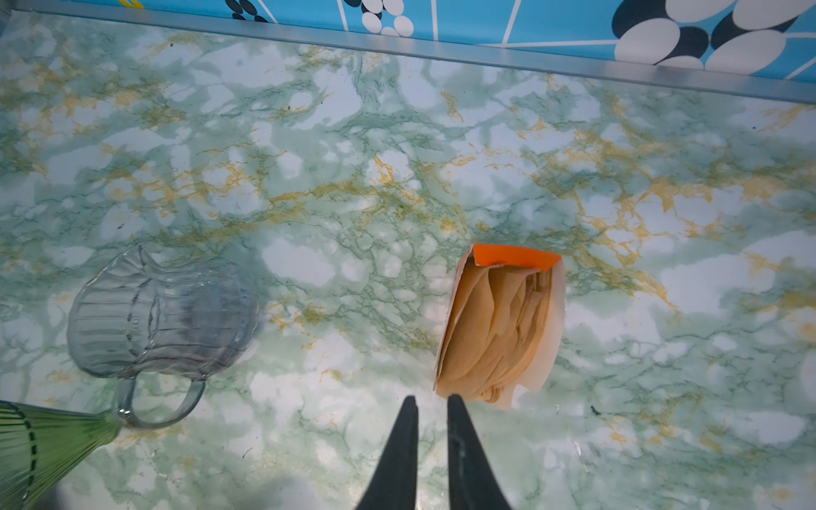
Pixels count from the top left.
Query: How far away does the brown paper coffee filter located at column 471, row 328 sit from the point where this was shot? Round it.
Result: 0.18 meters
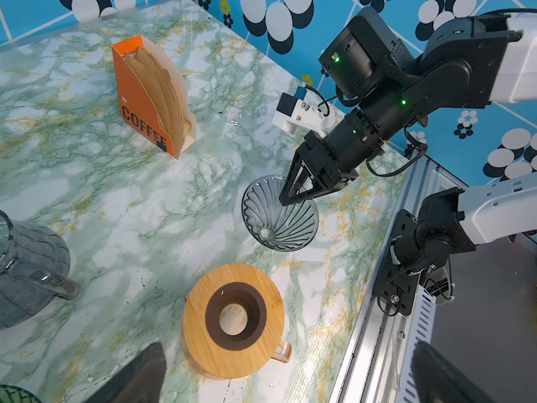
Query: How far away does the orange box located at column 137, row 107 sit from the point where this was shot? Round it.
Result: 0.38 meters
